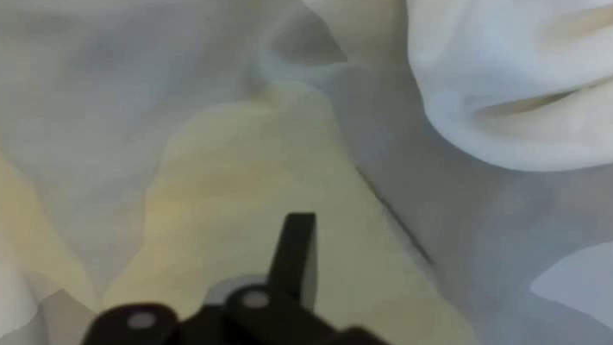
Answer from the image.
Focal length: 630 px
> Between the spot at pixel [382, 291] and the sheet at [586, 56], which is at greater depth?
spot at pixel [382, 291]
> How far is the sheet at [586, 56] away from the spot at pixel [284, 156], in millimetres? Digits only.
117
> Please tell me the depth of the spot at pixel [466, 279] as seen from the camera. (in millimetres) Digits only.
255
> Is the gap between the camera and the spot at pixel [493, 220] smaller than 130 mm? Write 1 for yes and 0 for no.
0
> camera to the spot at pixel [284, 156] distance pls
(in millimetres) Digits only.
248
